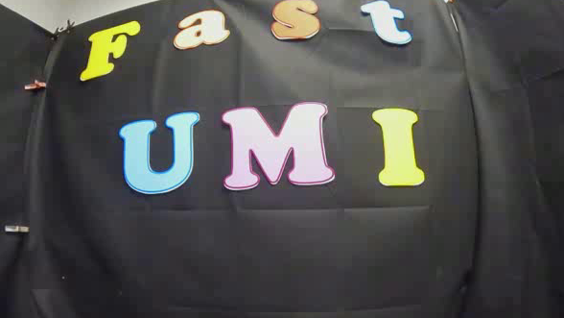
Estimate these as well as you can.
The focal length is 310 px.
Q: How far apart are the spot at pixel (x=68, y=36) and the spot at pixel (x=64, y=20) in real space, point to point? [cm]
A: 29.3
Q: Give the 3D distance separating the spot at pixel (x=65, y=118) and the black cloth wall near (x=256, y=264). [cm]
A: 106.7
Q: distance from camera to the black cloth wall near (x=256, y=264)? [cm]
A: 93.2
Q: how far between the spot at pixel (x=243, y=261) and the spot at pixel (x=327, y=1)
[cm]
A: 129.6
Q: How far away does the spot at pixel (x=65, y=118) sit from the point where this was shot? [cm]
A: 112.4
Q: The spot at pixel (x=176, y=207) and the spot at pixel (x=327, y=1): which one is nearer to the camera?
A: spot at pixel (x=176, y=207)
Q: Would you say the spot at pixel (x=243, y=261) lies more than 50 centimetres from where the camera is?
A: yes
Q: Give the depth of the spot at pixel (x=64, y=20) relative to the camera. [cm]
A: 140.2
